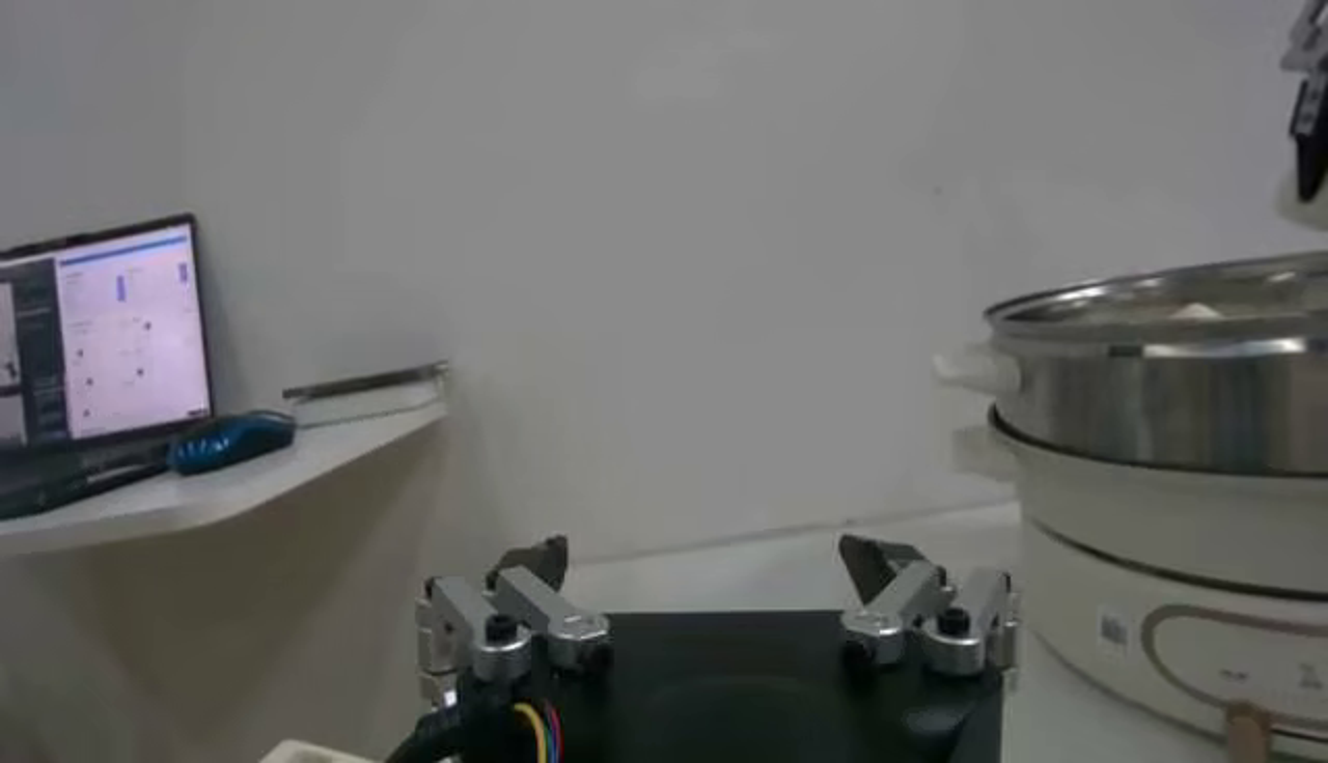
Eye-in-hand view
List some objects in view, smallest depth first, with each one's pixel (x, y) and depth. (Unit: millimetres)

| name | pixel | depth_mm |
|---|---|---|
| white electric steamer pot | [1163, 438] | 320 |
| white wall shelf | [162, 504] | 410 |
| blue computer mouse | [223, 442] | 502 |
| laptop | [104, 361] | 709 |

